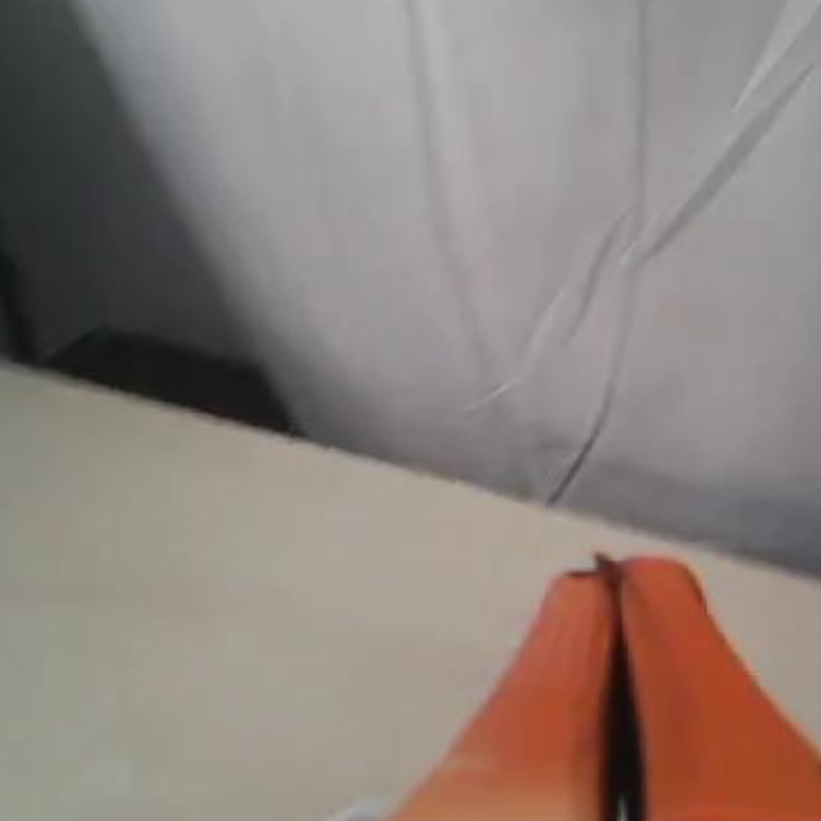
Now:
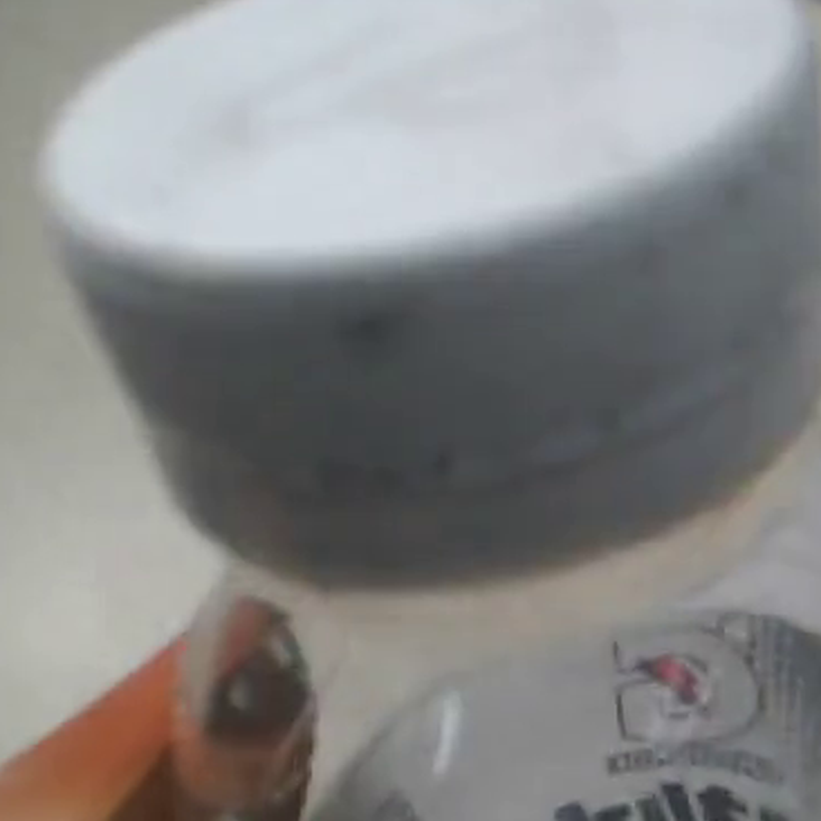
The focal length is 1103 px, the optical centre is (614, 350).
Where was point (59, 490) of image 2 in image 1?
out of view
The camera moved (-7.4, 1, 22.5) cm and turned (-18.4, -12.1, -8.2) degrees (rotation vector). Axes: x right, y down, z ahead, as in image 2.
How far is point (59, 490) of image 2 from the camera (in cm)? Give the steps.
Match in image 1: out of view, so can't triangulate
Depth: about 43.3 cm
